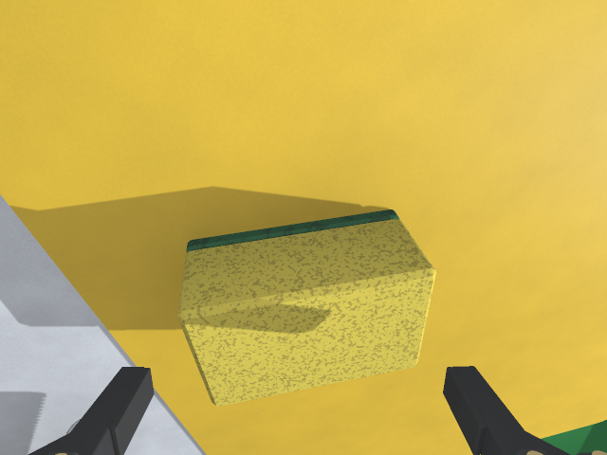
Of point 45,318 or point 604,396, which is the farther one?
point 604,396

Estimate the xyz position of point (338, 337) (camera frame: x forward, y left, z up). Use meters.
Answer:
(0.133, -0.013, -0.040)

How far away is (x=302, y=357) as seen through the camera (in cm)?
13.6

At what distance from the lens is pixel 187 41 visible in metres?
0.11

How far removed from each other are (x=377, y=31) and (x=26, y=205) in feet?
0.43

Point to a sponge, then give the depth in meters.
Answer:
(304, 304), 0.120 meters

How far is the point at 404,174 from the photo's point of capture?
0.476ft

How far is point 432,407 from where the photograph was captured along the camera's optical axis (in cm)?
26.4

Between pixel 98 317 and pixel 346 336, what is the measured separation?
0.356 ft

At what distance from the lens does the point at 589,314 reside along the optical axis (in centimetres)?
22.8

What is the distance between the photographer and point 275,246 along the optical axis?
0.14 m

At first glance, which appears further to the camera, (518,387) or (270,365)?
(518,387)

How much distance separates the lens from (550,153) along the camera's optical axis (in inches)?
5.96

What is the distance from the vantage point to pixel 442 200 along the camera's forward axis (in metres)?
0.16

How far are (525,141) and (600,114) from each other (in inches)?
1.20

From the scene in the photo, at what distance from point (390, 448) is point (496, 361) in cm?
11.7

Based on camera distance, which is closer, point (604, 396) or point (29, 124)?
point (29, 124)

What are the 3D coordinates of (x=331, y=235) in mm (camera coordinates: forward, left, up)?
(141, -11, -3)
